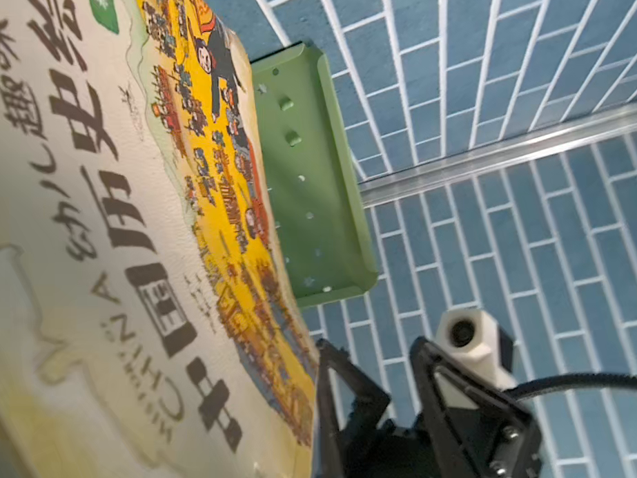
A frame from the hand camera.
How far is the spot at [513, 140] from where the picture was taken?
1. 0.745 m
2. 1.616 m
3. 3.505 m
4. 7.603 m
1
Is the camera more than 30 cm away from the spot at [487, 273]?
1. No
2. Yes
2
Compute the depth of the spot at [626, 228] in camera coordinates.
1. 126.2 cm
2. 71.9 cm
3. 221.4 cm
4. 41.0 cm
2
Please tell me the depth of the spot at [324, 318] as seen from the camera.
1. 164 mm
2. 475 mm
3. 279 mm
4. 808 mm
4
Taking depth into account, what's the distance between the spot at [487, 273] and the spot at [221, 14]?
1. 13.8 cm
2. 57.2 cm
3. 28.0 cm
2
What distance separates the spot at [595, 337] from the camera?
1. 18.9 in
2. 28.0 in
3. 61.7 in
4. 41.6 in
2
